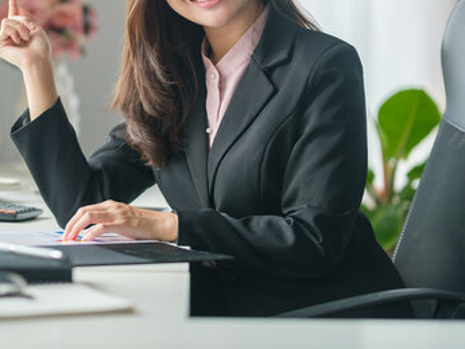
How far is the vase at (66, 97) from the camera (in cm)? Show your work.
Opposite edges: (59, 60), (79, 135)
True size ≈ 16.2 cm
Size in pixels = √((79 − 59)² + (135 − 60)²) = 78 px
Focal length ≈ 1450 px
Depth = focal length × true size ÷ size in pixels = 1450 × 16.2 ÷ 78 = 301.2 cm
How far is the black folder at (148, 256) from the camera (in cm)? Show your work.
Opposite edges: (44, 246), (230, 261)
True size ≈ 24.5 cm
Size in pixels = √((230 − 44)² + (261 − 246)²) = 187 px
Depth = focal length × true size ÷ size in pixels = 1450 × 24.5 ÷ 187 = 190.0 cm
